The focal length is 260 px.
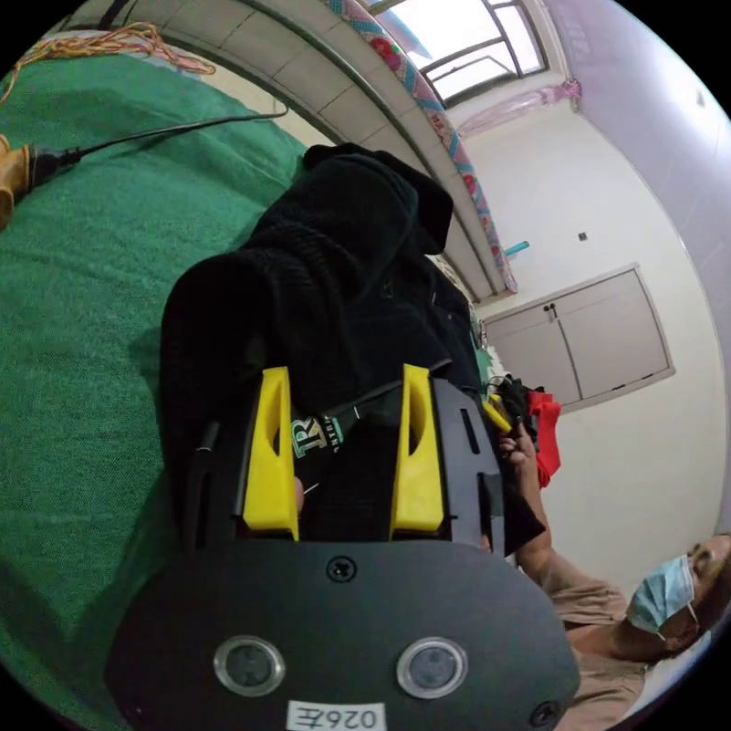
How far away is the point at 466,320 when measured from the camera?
2.737 feet

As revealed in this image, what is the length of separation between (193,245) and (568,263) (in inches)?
142.03

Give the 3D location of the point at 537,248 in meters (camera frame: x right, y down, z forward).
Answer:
(2.166, -1.458, 2.621)

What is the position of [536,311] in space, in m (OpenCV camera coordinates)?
(2.056, -0.654, 2.680)

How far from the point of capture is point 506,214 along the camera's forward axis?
280.6cm

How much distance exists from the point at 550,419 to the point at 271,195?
1258 mm

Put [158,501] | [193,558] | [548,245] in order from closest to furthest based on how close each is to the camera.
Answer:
[193,558], [158,501], [548,245]

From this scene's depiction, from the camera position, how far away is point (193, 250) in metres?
0.176

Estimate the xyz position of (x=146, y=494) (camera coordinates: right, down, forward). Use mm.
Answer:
(-127, 75, 103)

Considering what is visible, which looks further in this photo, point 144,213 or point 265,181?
point 265,181

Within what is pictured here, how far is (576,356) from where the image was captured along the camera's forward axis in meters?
2.377

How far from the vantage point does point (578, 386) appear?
2.348 meters

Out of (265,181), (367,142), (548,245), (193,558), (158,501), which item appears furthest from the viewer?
(548,245)

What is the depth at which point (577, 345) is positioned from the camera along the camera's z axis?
2.377 meters

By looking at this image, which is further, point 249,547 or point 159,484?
point 159,484

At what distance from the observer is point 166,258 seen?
154mm

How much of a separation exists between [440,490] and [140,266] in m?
0.226

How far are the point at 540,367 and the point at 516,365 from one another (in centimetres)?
29.1

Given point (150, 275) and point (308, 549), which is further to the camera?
point (150, 275)

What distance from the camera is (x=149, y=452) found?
113mm

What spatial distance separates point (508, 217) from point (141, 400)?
3.895 metres

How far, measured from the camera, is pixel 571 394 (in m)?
2.385

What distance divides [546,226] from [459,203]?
2118mm
